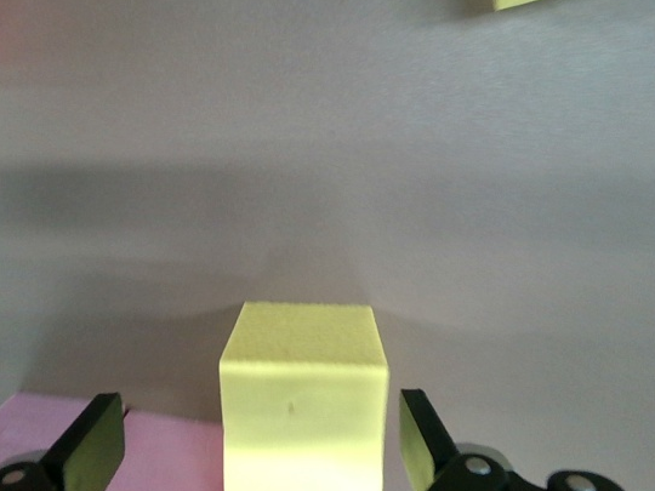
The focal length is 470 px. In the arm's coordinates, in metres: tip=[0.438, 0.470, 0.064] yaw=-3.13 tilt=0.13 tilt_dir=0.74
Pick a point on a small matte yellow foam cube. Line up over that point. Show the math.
Small matte yellow foam cube: at (305, 375)
Where the gripper would land: (262, 398)
Error right in the image ~ 0.015 m
Error up in the image ~ 0.009 m
Image right, in the arm's axes = (cos(yaw), sin(yaw)) = (cos(-3.13), sin(-3.13)) = (-1.000, -0.012)
Image up, in the arm's axes = (-sin(yaw), cos(yaw)) = (0.012, -1.000)
Move = error right * image right + error up * image up = 0.015 * (-1.000, -0.012) + 0.009 * (0.012, -1.000) = (-0.015, -0.009) m
Target = tip + move = (0.438, 0.470) + (-0.015, -0.009) = (0.423, 0.461) m
Length of the move = sqrt((-0.015)**2 + (-0.009)**2) = 0.017 m
Lined up already (within 0.02 m)? 0.017 < 0.02, so yes
